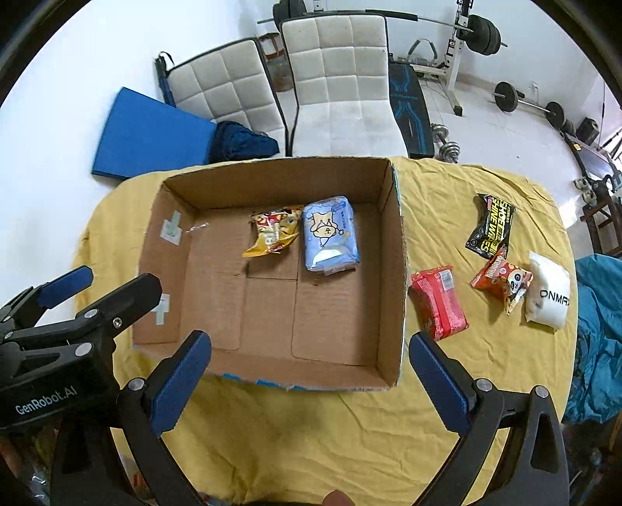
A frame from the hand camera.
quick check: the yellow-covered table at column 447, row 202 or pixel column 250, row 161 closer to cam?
pixel column 250, row 161
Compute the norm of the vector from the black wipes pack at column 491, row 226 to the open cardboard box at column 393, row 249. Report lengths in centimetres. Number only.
21
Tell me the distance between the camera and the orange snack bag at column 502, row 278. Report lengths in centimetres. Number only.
26
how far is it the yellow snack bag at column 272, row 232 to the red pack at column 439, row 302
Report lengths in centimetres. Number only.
24
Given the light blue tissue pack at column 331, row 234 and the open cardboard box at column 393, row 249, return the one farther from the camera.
light blue tissue pack
